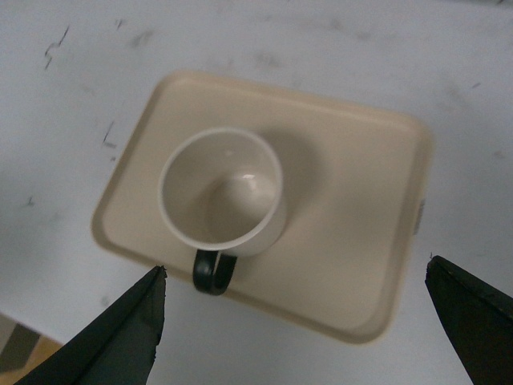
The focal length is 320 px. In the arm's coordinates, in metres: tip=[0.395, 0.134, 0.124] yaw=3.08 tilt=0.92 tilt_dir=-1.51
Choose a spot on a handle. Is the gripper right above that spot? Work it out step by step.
Handle: at (211, 280)
Spot straight below the gripper: (299, 304)
Gap right in the image ≈ -0.062 m
Gap up in the image ≈ 0.013 m
Image right, in the arm's axes = (cos(yaw), sin(yaw)) = (cos(3.08), sin(3.08)) = (-0.998, 0.062)
Image up, in the arm's axes = (-sin(yaw), cos(yaw)) = (-0.062, -0.998)
Move = gap right * image right + gap up * image up = -0.062 * (-0.998, 0.062) + 0.013 * (-0.062, -0.998) = (0.061, -0.017) m
Goal = tip + move = (0.395, 0.134) + (0.061, -0.017) = (0.456, 0.117) m
Distance to move = sqrt(0.061^2 + (-0.017)^2) = 0.063 m
Lined up (within 0.02 m)? 0.063 >= 0.02, so no
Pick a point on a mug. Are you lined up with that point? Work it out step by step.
Mug: at (221, 202)
Spot straight below the gripper: (299, 304)
Gap right in the image ≈ -0.073 m
Gap up in the image ≈ 0.096 m
Image right, in the arm's axes = (cos(yaw), sin(yaw)) = (cos(3.08), sin(3.08)) = (-0.998, 0.062)
Image up, in the arm's axes = (-sin(yaw), cos(yaw)) = (-0.062, -0.998)
Move = gap right * image right + gap up * image up = -0.073 * (-0.998, 0.062) + 0.096 * (-0.062, -0.998) = (0.067, -0.100) m
Goal = tip + move = (0.395, 0.134) + (0.067, -0.100) = (0.462, 0.034) m
Distance to move = sqrt(0.067^2 + (-0.100)^2) = 0.120 m
Lined up (within 0.02 m)? 0.120 >= 0.02, so no
